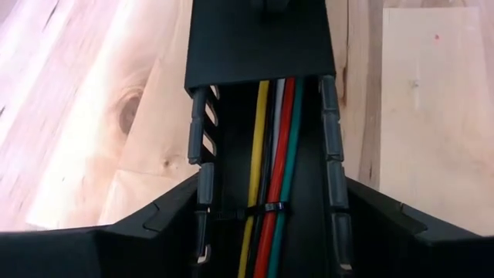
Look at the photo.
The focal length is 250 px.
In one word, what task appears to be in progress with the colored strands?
Bundling
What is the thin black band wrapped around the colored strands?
A zip tie
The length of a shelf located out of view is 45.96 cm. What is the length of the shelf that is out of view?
45.96 cm
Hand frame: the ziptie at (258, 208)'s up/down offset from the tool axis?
Moving 0.2 in down aligns it.
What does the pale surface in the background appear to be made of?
The surface appears to be made of wood.
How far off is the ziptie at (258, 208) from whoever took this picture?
The depth is 4.0 in.
